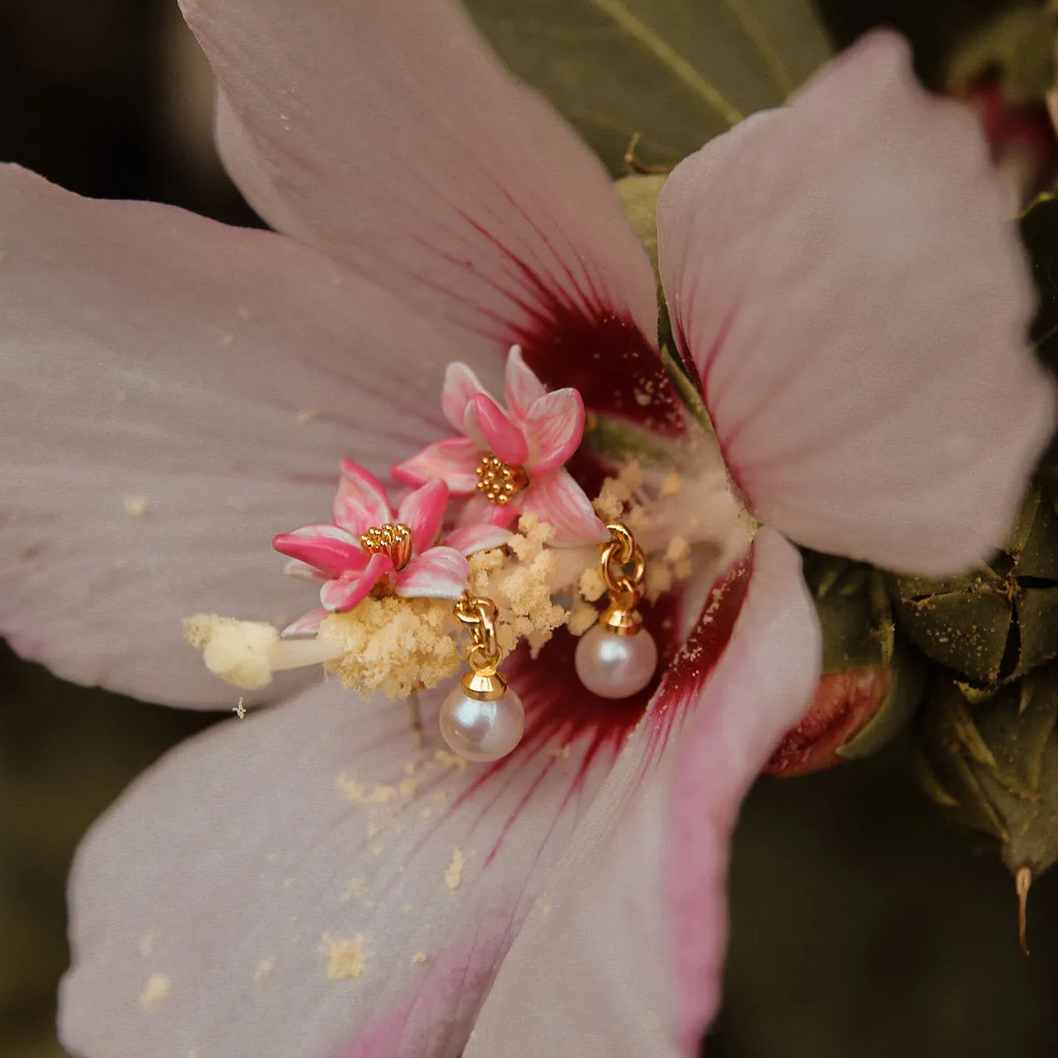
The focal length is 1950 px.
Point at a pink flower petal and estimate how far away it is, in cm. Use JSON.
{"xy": [660, 843], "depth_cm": 12.3}
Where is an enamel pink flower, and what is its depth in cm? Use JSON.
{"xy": [382, 546], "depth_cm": 14.6}
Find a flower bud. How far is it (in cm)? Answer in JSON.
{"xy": [851, 673], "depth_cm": 14.7}
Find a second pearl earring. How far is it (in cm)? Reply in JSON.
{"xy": [618, 625], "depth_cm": 15.4}
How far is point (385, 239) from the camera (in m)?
0.15
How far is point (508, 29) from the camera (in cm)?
18.5
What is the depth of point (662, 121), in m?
0.19
